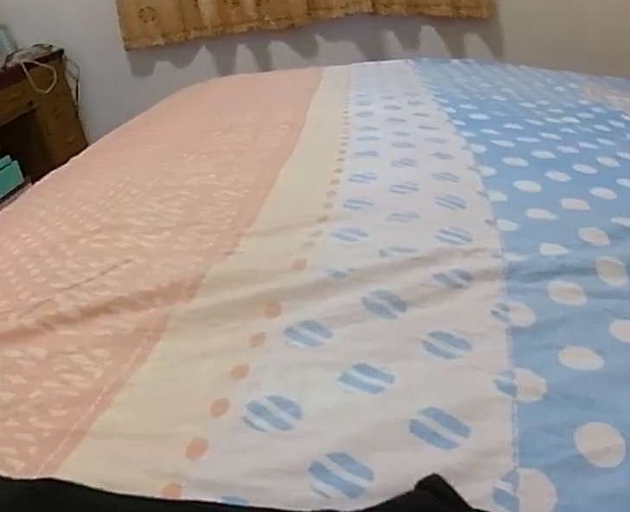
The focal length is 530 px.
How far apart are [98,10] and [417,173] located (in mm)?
2146

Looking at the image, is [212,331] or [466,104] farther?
[466,104]

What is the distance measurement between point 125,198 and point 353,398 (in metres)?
0.42

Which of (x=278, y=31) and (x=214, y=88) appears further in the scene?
(x=278, y=31)

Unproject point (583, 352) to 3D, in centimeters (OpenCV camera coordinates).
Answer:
(17.0, 4.8, 29.9)

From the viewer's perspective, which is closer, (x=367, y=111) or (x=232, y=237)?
(x=232, y=237)

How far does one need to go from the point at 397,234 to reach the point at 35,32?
96.19 inches

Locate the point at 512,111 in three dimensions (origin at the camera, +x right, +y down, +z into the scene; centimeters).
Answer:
(33.6, -25.8, 83.5)

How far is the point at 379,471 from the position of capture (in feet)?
0.76

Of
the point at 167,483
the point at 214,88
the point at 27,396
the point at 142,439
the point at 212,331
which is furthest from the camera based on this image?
the point at 214,88

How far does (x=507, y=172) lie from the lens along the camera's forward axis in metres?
0.57

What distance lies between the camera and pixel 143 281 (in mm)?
405

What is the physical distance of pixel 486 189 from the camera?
20.85 inches

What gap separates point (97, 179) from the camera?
0.68 metres

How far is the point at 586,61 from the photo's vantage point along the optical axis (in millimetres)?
1988

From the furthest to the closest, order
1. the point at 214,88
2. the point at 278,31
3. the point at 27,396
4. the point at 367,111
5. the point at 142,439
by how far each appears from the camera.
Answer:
the point at 278,31 → the point at 214,88 → the point at 367,111 → the point at 27,396 → the point at 142,439

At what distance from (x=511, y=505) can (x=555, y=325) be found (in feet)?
0.49

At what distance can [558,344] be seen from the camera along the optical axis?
0.31 meters

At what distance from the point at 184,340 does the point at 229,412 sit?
0.256 ft

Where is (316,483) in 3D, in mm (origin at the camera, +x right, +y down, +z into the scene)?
(3, 103, 227)

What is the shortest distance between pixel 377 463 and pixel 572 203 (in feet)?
1.26

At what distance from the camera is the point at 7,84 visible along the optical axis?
5.994ft

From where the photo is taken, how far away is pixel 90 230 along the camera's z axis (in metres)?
0.51
